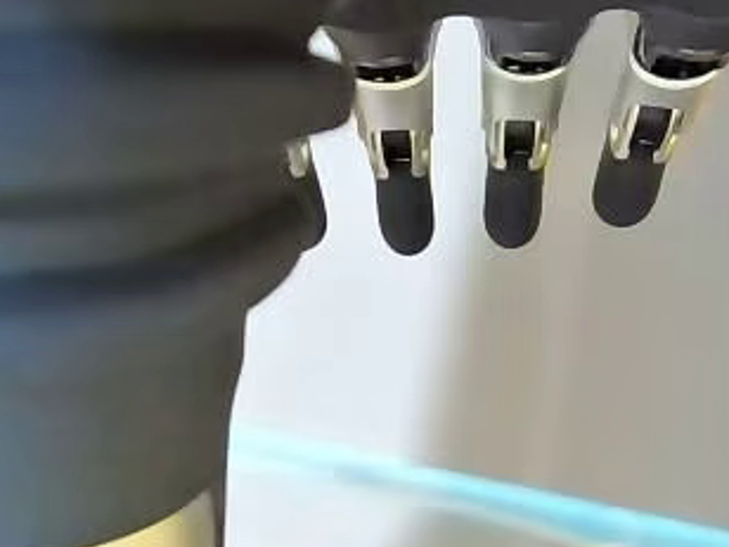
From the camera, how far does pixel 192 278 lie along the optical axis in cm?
6.7

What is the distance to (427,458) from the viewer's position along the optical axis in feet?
1.907

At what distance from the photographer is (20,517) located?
0.072m

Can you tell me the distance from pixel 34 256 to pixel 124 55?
1.7cm

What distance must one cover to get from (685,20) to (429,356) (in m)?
0.510

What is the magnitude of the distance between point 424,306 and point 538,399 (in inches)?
4.85

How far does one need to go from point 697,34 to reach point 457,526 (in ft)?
1.601

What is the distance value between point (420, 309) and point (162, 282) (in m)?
0.567

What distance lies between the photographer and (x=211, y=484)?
0.265 ft

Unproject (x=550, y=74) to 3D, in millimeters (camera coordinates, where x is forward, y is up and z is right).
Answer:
(149, 39, 37)

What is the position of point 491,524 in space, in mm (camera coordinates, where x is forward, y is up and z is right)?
(547, -191, 96)

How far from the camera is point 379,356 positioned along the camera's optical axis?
2.032ft

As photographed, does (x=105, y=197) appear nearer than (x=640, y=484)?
Yes

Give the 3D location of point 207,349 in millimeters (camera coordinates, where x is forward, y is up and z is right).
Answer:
(71, -7, -15)

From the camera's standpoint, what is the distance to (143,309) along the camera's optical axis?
6.5 cm

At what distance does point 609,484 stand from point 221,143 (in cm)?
55.7

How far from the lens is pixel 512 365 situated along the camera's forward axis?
600mm

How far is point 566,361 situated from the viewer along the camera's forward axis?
23.42 inches

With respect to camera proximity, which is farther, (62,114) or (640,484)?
(640,484)

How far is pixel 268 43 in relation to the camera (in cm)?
6.4
